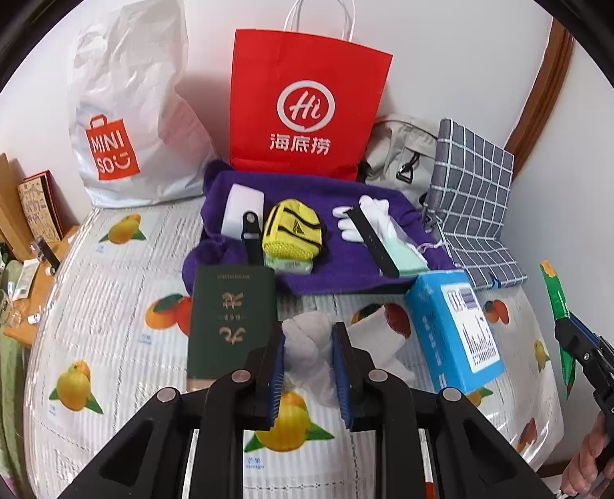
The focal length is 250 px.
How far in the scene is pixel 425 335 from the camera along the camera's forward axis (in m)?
0.266

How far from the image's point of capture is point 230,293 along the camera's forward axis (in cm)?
21.0

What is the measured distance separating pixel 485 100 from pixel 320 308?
2.069ft

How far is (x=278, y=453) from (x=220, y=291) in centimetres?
16.5

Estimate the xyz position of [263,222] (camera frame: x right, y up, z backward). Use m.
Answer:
(-0.062, 0.040, -0.350)

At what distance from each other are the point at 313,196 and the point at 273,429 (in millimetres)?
353

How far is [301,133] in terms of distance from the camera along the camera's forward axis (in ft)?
1.182

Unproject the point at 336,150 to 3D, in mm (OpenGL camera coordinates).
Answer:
(48, 166, -388)

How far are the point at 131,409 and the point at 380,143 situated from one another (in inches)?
21.59

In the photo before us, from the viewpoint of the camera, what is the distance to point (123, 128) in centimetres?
21.7

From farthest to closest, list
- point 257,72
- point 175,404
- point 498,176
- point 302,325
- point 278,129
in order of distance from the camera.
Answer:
point 498,176 → point 278,129 → point 257,72 → point 302,325 → point 175,404

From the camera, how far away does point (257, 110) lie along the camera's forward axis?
32.4cm

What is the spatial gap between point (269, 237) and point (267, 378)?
0.205 metres

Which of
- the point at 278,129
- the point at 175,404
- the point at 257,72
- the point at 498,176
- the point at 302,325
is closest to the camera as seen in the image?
the point at 175,404

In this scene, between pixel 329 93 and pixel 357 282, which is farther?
pixel 329 93

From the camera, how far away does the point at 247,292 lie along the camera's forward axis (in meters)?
0.214

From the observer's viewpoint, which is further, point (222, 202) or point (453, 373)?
point (222, 202)

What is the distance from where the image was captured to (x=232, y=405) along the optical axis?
2.40 inches

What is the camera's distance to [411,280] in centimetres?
29.2

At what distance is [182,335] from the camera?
23.2cm

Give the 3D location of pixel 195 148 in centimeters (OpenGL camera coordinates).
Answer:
(-16.9, 15.7, -32.7)

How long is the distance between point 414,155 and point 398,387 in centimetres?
43.6

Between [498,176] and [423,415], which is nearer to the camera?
[423,415]
